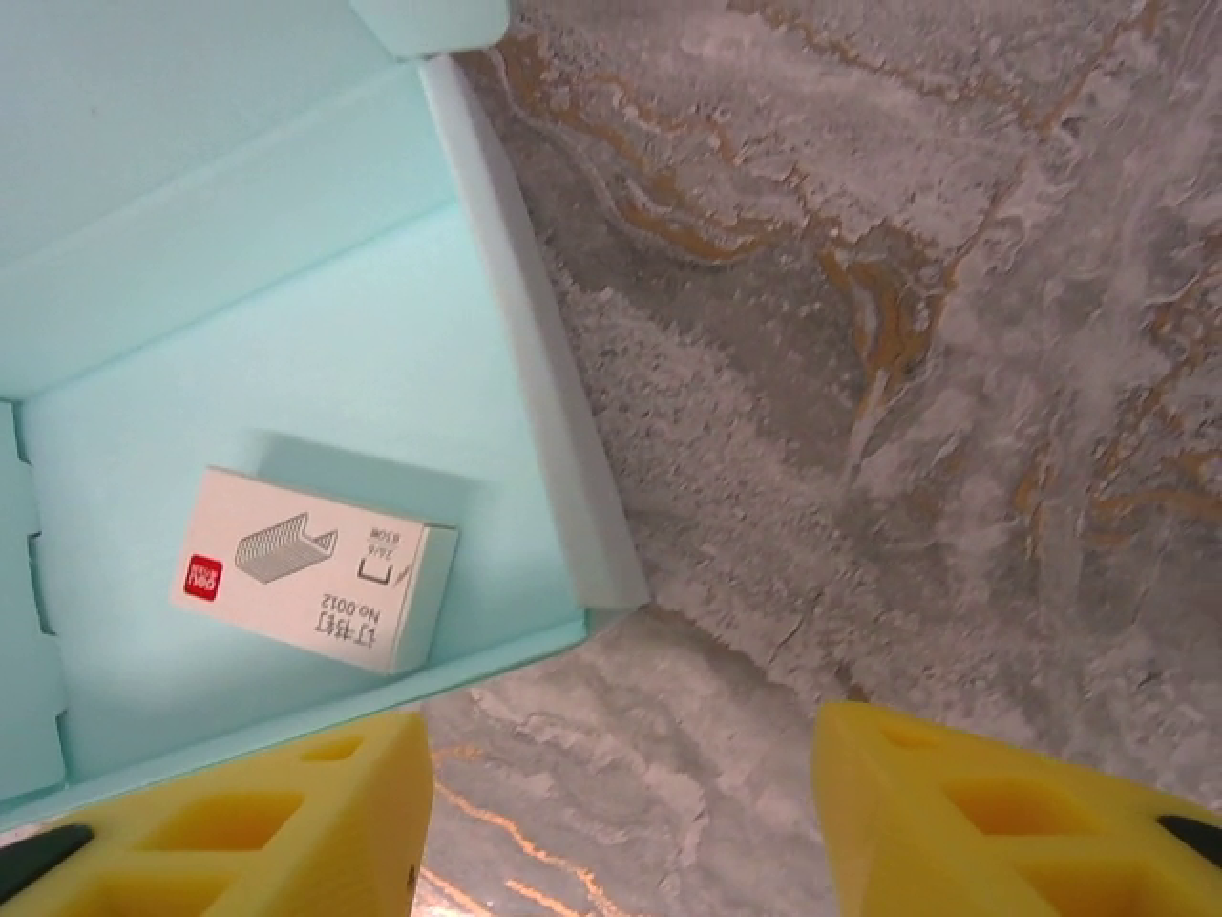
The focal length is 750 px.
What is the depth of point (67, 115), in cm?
12.0
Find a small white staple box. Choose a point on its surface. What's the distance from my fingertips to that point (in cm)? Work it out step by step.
Where the fingertips would meet: at (622, 741), depth ≈ 9.3 cm
Small white staple box: at (340, 581), depth ≈ 14.7 cm
Ahead = object depth - fingertip depth = 14.7 - 9.3 = 5.4 cm
Right of the fingertips ≈ -5.5 cm
Down from the fingertips ≈ -1.1 cm
Total distance = √(ahead² + right² + down²) = √(5.4² + (-5.5)² + (-1.1)²) = 7.8 cm
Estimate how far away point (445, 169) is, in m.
0.157
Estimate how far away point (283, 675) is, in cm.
16.6
